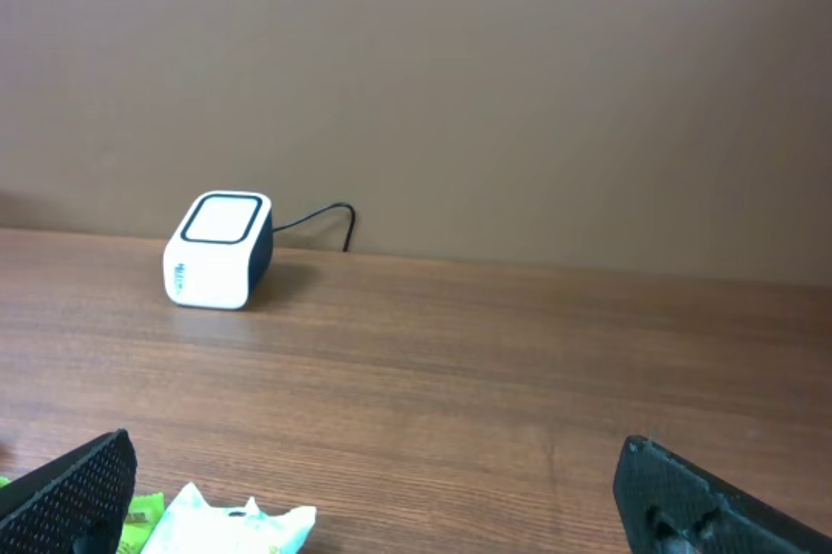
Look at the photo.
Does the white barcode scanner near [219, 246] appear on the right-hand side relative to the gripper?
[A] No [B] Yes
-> [A]
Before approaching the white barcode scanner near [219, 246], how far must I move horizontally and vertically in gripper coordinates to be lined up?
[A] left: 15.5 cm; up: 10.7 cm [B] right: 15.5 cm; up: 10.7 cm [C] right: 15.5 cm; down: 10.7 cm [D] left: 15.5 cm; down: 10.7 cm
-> [D]
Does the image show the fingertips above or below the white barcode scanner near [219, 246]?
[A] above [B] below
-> [B]
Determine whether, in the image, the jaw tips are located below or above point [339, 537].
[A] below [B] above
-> [B]
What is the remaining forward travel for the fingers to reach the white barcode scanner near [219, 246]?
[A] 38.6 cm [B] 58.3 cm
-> [A]
